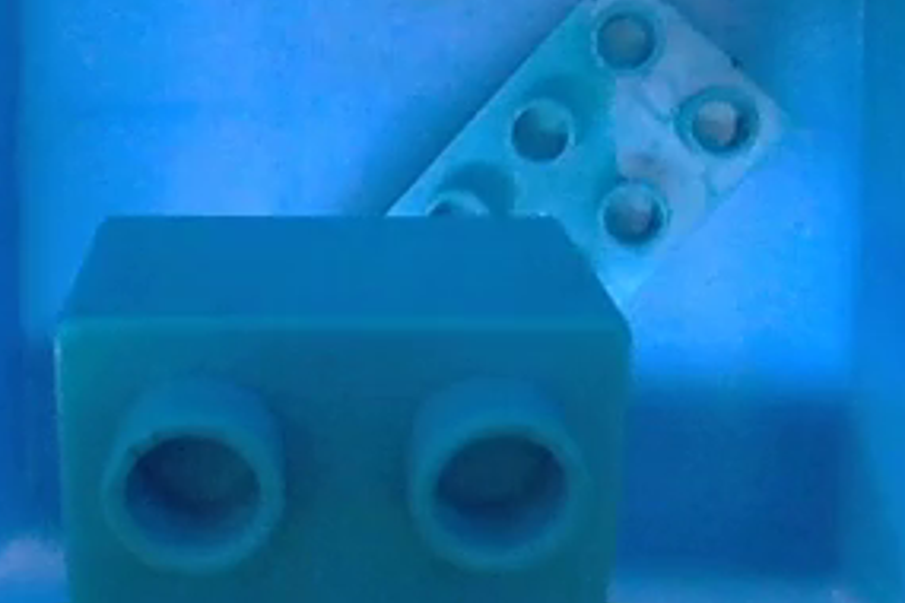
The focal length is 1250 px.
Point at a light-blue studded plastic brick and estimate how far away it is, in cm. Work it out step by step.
Pixel: (344, 426)
Edges: (71, 588), (604, 588)
Size in the image = 604 - 71 = 533 px
True size ~ 3.0 cm
Distance = focal length * true size / size in the image = 1250 * 3.0 / 533 = 7.0 cm
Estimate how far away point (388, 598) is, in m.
0.07
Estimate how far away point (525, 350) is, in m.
0.07
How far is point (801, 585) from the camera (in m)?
0.18
